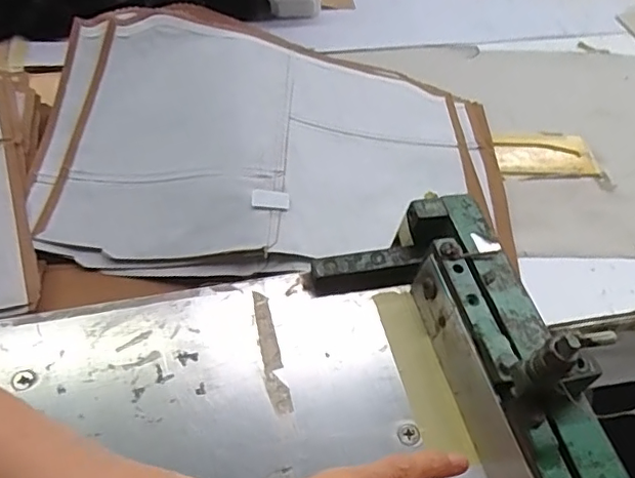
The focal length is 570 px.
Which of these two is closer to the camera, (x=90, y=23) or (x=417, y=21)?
(x=90, y=23)

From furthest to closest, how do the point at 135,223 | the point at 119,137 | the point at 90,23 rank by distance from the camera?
the point at 90,23, the point at 119,137, the point at 135,223

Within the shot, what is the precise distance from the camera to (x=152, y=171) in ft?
1.736

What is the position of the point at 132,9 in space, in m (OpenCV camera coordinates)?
(-0.198, -0.245, 0.623)

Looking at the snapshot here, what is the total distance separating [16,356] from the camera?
1.043ft

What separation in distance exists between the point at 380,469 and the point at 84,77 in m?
0.532

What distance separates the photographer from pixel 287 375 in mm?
323

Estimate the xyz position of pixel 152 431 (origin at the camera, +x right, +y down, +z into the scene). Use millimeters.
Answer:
(-88, 102, 301)

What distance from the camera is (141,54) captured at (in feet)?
2.012

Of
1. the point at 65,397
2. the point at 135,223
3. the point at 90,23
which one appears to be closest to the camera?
the point at 65,397

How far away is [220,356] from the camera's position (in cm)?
32.6

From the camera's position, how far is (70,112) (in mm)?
581

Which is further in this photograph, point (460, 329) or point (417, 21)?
point (417, 21)

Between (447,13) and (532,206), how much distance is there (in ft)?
1.297

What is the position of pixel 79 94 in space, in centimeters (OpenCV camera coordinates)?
(-24.6, -14.8, 59.7)

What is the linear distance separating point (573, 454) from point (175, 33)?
55.5cm

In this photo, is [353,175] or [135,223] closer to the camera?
[135,223]

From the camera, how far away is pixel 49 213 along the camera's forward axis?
0.510 meters

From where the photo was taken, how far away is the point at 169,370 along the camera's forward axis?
319 millimetres

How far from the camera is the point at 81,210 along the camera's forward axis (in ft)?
1.680

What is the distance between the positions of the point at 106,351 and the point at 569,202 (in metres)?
0.489

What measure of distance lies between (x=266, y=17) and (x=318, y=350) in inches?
23.28

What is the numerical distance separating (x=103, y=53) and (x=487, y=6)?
0.580 m
